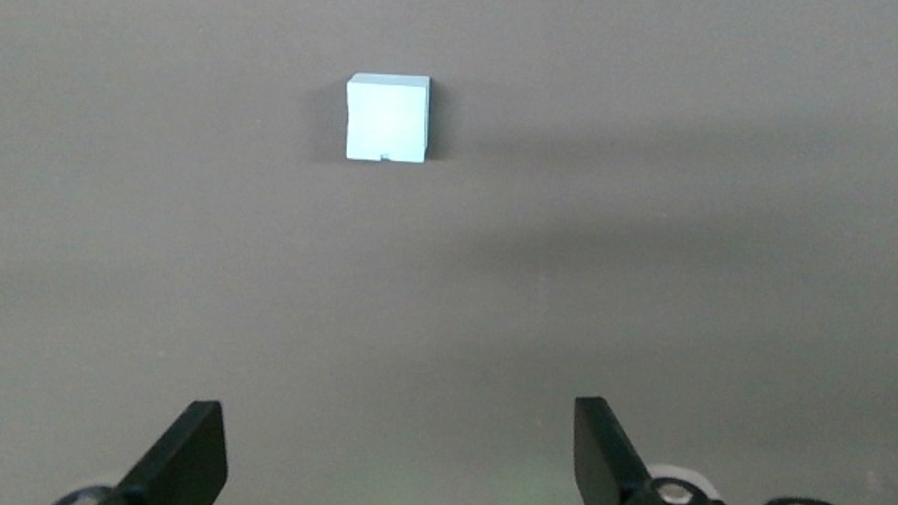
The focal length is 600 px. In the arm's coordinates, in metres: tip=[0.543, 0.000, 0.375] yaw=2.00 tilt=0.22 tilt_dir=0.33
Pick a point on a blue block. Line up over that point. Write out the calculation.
Blue block: at (389, 104)
Spot straight below the gripper: (436, 149)
Gap right in the picture ≈ -0.034 m
Gap up in the picture ≈ 0.049 m
Picture right, in the arm's axes = (cos(yaw), sin(yaw)) = (cos(2.00), sin(2.00)) = (-0.416, 0.909)
Picture up, in the arm's axes = (-sin(yaw), cos(yaw)) = (-0.909, -0.416)
Move = gap right · picture right + gap up · picture up = -0.034 · (-0.416, 0.909) + 0.049 · (-0.909, -0.416) = (-0.030, -0.051) m
New position = tip + move = (0.543, 0.000) + (-0.030, -0.051) = (0.513, -0.051) m
Length of the move = √((-0.030)² + (-0.051)²) = 0.059 m
Lined up before moving (within 0.02 m)? 0.059 ≥ 0.02, so no
